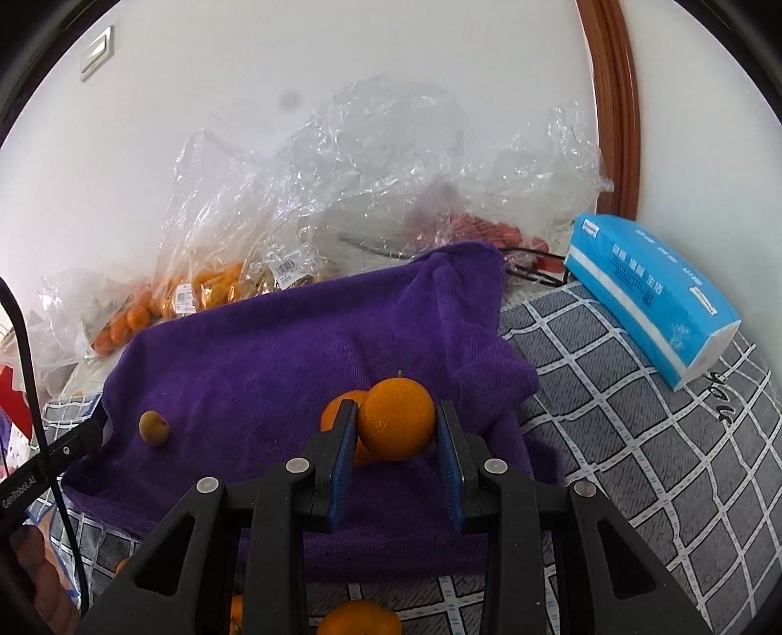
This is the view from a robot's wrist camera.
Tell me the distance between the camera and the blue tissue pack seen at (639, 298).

I'd say 159 mm.

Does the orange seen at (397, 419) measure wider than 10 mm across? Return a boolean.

True

